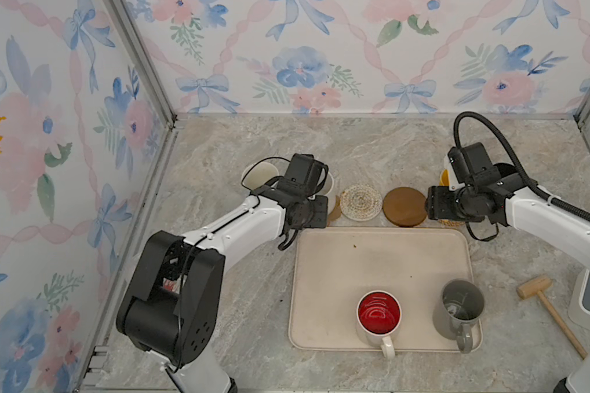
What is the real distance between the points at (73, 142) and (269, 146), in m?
0.46
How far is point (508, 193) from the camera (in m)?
0.66
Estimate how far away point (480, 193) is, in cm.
70.1
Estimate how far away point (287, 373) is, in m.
0.81
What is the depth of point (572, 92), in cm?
121.3
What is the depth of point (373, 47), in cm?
110.0
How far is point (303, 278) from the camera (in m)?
0.92
